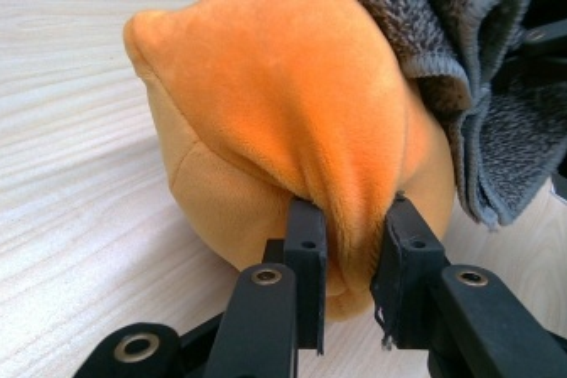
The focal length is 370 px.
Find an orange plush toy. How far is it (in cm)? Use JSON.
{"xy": [292, 117], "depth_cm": 8.9}
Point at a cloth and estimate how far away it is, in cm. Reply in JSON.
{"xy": [510, 129], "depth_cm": 15.4}
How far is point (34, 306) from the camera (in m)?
0.134
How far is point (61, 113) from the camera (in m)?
0.200
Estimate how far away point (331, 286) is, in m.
0.097
